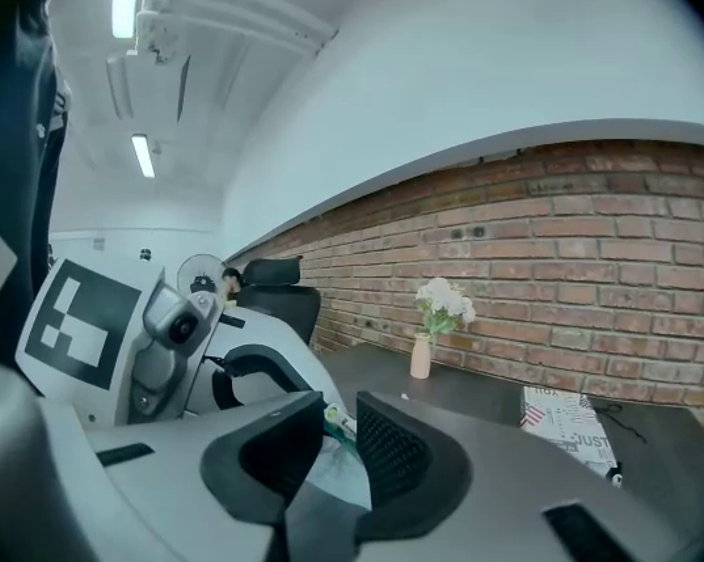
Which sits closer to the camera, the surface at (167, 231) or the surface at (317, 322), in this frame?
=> surface at (317, 322)
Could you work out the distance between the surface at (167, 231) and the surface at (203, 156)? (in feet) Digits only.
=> 5.2
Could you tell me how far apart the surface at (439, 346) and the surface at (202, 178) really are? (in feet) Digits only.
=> 14.9
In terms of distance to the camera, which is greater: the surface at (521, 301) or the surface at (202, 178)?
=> surface at (202, 178)
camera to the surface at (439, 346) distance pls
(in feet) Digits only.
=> 2.1
